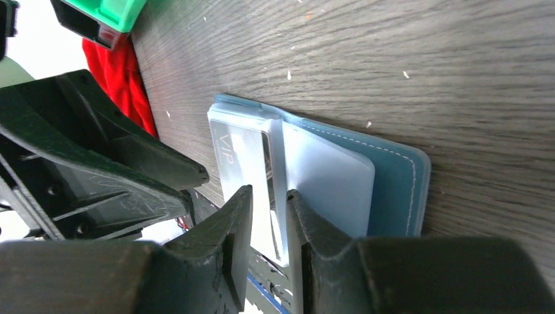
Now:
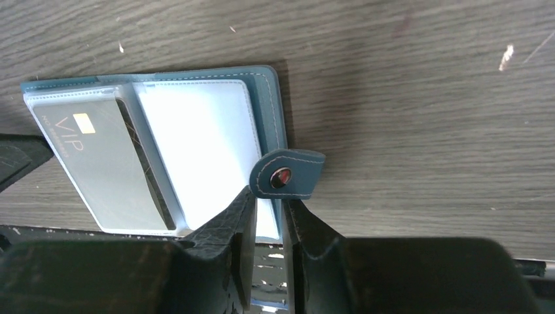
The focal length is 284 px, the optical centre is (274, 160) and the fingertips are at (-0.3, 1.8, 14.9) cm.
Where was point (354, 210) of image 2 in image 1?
out of view
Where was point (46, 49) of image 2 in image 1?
[238, 66]
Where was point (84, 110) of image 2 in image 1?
[239, 133]
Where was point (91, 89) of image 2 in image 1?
[249, 117]
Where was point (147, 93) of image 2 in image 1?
[290, 134]
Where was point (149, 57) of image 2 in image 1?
[310, 88]
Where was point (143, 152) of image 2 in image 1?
[272, 185]
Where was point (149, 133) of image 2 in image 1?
[283, 170]
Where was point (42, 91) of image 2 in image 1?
[224, 105]
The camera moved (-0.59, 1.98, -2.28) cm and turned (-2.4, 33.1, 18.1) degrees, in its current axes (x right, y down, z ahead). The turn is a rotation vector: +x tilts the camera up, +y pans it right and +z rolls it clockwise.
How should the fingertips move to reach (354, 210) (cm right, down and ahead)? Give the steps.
Same point in image 1: out of view, so can't triangulate
Depth ≈ 14.6 cm
Right of the camera = (x − centre x) × depth ÷ focal length = (354 − 274) × 14.6 ÷ 284 = 4.1 cm
Down from the camera = (y − centre y) × depth ÷ focal length = (210 − 160) × 14.6 ÷ 284 = 2.6 cm
From the fingertips = (right, down, depth) − fingertips = (4.1, 2.6, 14.6) − (-0.3, 1.8, 14.9) = (4.4, 0.8, -0.3) cm
Between the fingers? maybe
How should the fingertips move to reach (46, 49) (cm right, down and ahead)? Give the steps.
Same point in image 1: (238, 66)
Lens distortion: small
With the camera's turn undone = (238, 66) rotated by (2.4, -33.1, -18.1) degrees = (-13, 72)
Shift in x = -13 − 46 = -59 px
Pixels from centre = -13 − 274 = -287 px
Depth = (focal length × move right − pixels from centre × move ahead) ÷ shift = (284 × (-0.59) − (-287) × (-2.28)) ÷ (-59) = (-167.56 − 654.36) ÷ (-59) = -821.92 ÷ (-59) = 13.9 cm
Right of the camera ≈ -11.3 cm
Down from the camera ≈ -5.5 cm
From the fingertips = (right, down, depth) − fingertips = (-11.3, -5.5, 13.9) − (-0.3, 1.8, 14.9) = (-11.0, -7.3, -1.0) cm
Between the fingers? no
